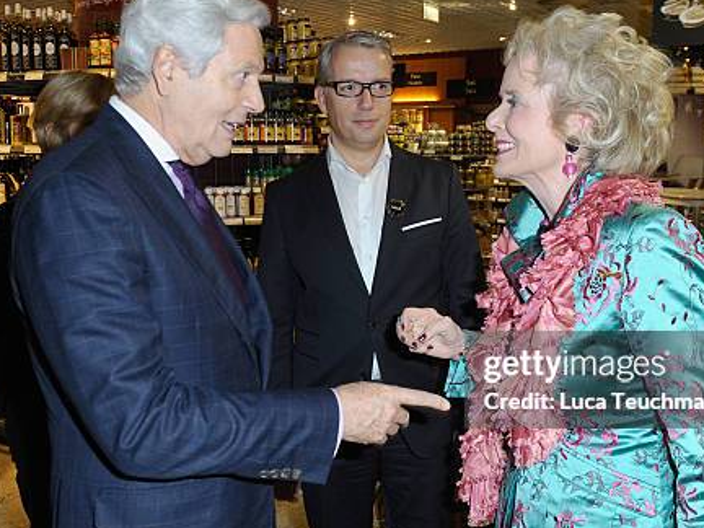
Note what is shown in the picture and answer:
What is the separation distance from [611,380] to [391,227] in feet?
3.79

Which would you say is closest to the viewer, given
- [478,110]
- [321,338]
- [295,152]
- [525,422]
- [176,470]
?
[176,470]

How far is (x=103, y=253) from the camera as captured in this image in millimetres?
1279

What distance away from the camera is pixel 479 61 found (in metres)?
16.2

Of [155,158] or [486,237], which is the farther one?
[486,237]

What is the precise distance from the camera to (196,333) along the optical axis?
142cm

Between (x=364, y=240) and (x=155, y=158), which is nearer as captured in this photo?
(x=155, y=158)

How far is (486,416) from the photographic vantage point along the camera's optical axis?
1745 mm

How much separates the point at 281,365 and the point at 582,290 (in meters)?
1.30

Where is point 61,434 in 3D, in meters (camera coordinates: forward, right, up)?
(1.47, -0.56, -0.33)

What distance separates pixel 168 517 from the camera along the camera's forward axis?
1.43 metres

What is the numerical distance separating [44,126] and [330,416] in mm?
1897

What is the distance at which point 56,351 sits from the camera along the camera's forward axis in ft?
4.24

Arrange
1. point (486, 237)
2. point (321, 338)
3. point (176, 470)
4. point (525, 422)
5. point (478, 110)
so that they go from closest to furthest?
point (176, 470) < point (525, 422) < point (321, 338) < point (486, 237) < point (478, 110)

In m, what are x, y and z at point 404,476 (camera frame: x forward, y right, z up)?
(2.40, 0.17, -0.68)

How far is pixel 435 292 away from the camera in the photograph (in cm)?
256

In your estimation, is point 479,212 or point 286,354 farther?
point 479,212

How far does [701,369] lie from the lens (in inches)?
51.8

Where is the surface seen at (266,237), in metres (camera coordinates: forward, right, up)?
(2.58, -0.29, 0.09)

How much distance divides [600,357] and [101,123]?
1.08 metres

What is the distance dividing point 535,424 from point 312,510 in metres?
1.14

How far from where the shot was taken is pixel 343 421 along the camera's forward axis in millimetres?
1423

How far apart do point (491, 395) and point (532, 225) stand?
43 centimetres
